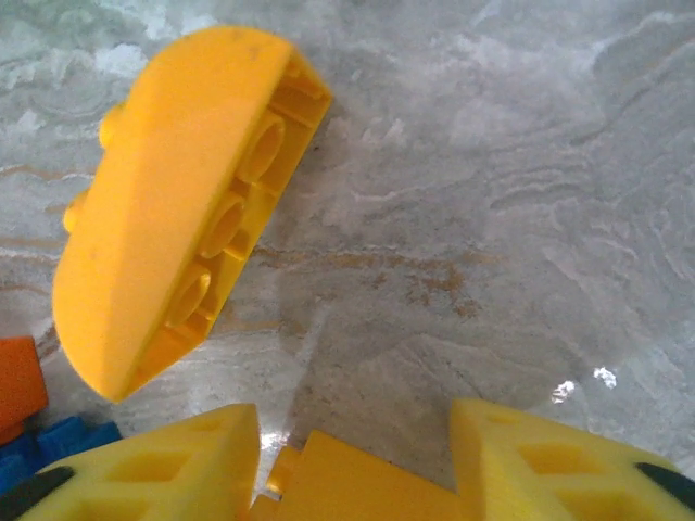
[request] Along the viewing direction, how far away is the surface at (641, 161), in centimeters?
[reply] 8.1
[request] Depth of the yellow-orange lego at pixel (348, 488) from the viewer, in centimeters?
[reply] 8.8
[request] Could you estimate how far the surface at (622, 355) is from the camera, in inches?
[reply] 3.4
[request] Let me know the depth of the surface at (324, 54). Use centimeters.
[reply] 8.6
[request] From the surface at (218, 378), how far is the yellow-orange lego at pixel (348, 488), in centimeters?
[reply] 3.9
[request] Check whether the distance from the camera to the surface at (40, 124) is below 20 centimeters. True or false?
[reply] true
